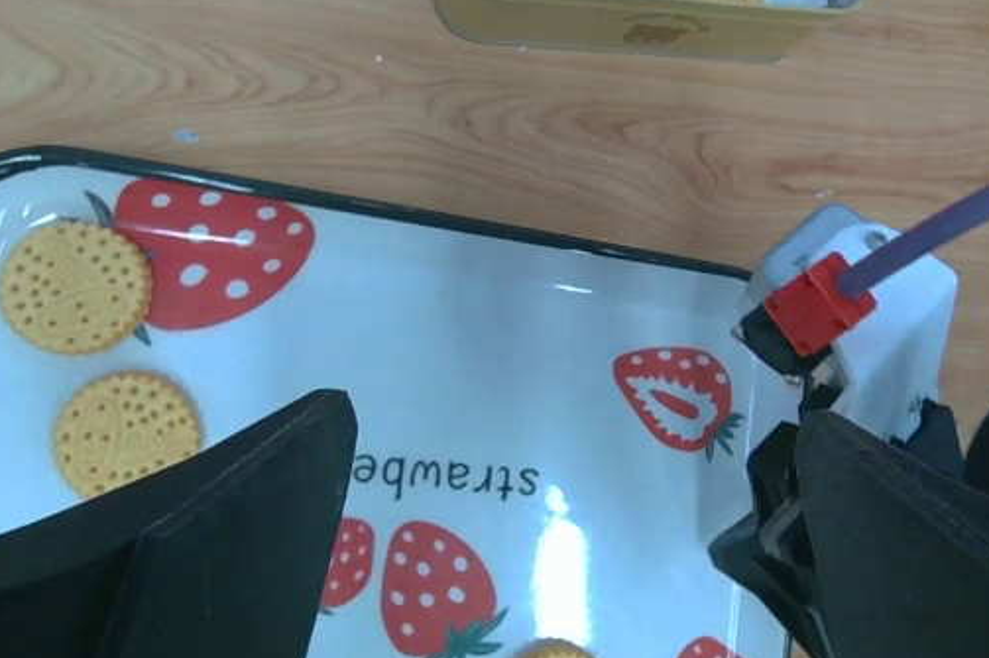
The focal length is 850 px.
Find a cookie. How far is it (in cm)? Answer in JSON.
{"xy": [77, 287], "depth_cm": 31.0}
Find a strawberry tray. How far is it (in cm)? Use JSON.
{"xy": [569, 403], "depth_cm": 36.7}
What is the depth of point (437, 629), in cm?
34.0
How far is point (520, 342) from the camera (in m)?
0.362
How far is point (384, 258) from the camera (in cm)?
34.6
